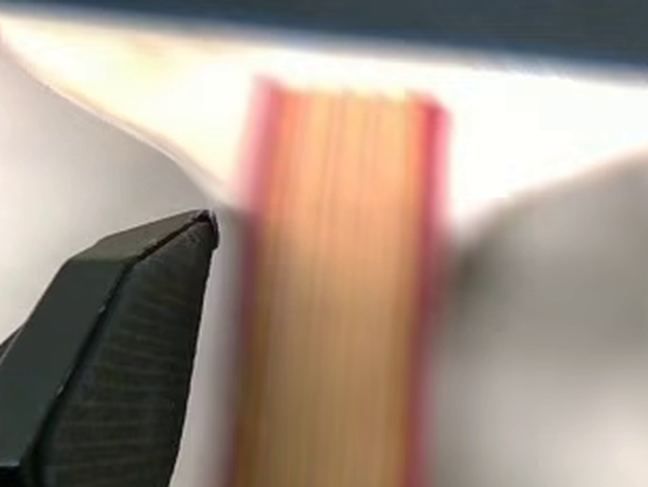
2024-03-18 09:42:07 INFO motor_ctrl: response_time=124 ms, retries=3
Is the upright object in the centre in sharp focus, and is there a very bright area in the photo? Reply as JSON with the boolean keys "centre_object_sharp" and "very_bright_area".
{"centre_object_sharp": false, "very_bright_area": true}

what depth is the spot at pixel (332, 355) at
The spot at pixel (332, 355) has a depth from the camera of 0.097 m.

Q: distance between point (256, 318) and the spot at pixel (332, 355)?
The segment joining point (256, 318) and the spot at pixel (332, 355) has a length of 0.010 m.

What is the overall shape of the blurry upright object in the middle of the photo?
It is a tall, roughly rectangular block shape.

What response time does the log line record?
124 ms

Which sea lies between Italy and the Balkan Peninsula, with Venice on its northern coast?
The Adriatic Sea lies between Italy and the Balkan Peninsula.

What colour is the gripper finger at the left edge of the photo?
The gripper finger is black or very dark grey.

